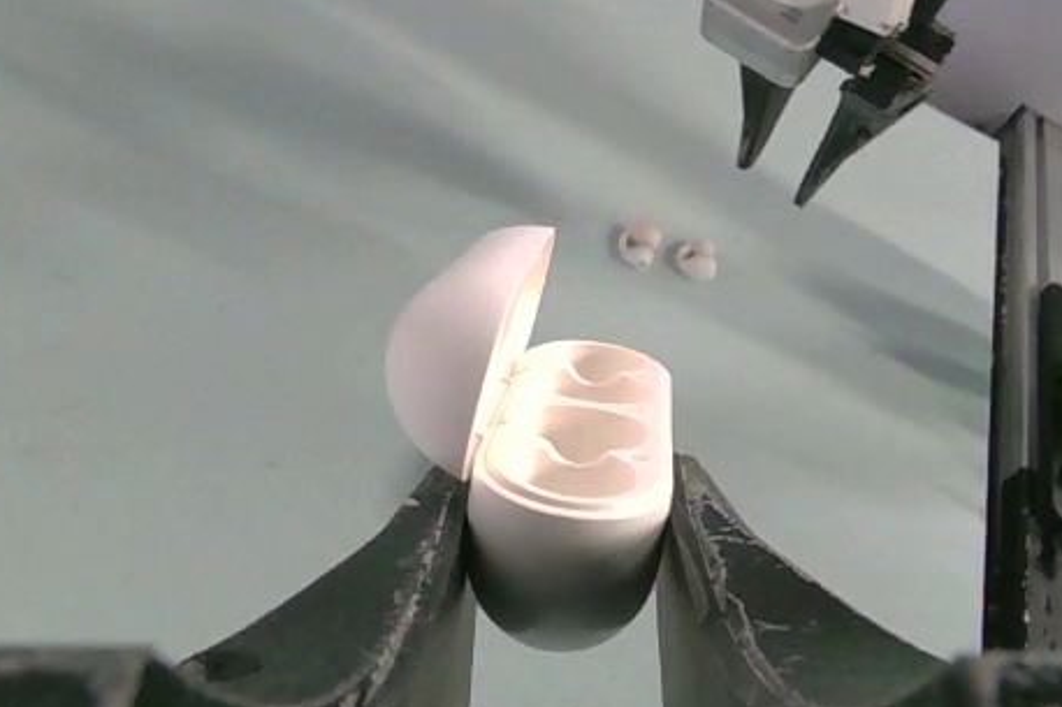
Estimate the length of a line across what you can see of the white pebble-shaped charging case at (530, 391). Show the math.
True size ≈ 5.1 cm
Edge pixels: (468, 251), (632, 617)
Size in the image = sqrt((632 - 468)^2 + (617 - 251)^2) = 401 px
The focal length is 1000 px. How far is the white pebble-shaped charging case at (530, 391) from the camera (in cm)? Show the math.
Distance from the camera = focal length * true size / size in the image = 1000 * 5.1 / 401 = 12.7 cm
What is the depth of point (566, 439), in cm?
12.1
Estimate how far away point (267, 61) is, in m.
0.554
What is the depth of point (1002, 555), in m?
0.537
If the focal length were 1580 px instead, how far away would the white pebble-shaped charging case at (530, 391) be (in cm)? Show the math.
Distance from the camera = focal length * true size / size in the image = 1580 * 5.1 / 401 = 20.1 cm
